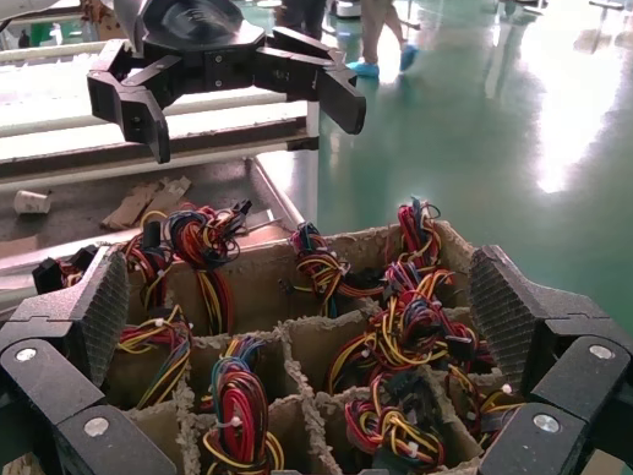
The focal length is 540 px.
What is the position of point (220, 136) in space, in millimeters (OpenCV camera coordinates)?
(-210, -220, 1148)

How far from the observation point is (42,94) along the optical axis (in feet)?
4.46

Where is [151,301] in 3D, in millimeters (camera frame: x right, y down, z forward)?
(-152, 59, 475)

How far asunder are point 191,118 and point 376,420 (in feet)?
3.16

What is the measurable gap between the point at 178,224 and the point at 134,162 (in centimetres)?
71.2

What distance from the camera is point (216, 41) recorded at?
0.32 meters

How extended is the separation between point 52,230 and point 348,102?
1.44 meters

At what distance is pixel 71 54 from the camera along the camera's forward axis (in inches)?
58.19

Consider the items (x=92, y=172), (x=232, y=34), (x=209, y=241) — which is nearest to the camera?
(x=232, y=34)

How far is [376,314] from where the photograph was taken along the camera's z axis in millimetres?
457

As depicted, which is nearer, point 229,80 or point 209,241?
point 229,80

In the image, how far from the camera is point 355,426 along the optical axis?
1.201 feet

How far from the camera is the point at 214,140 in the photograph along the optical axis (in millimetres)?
1148

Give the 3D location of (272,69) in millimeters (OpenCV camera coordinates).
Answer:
(-28, -105, 331)

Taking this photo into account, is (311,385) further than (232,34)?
Yes

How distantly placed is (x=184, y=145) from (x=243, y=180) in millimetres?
637

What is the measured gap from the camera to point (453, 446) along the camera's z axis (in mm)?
366

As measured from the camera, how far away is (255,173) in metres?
1.76

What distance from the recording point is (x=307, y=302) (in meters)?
0.54

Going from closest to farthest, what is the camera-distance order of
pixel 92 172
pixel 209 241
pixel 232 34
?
pixel 232 34, pixel 209 241, pixel 92 172

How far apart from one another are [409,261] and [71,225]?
1314mm

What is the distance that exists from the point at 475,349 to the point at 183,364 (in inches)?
8.81
